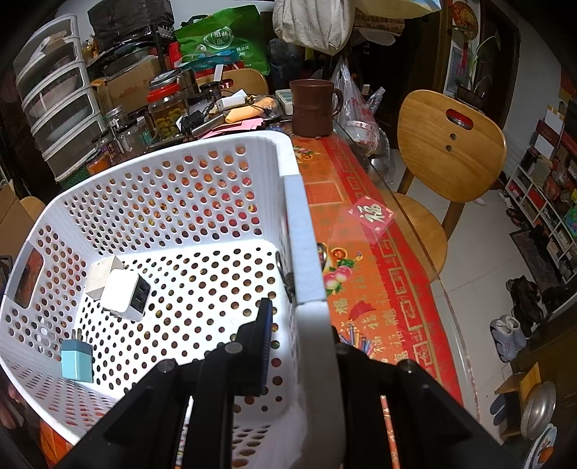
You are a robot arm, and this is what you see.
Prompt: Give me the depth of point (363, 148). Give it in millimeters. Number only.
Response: 658

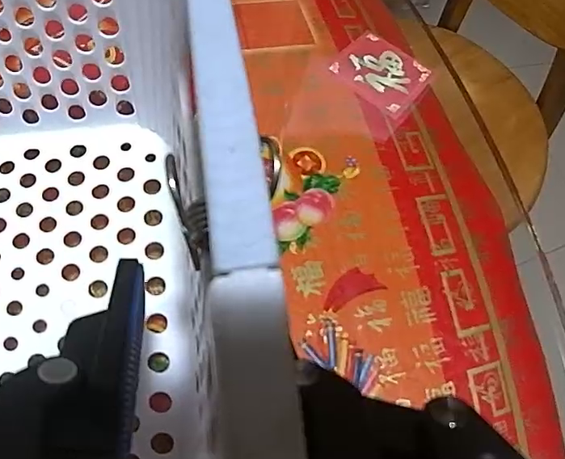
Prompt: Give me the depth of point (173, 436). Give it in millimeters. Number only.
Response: 165

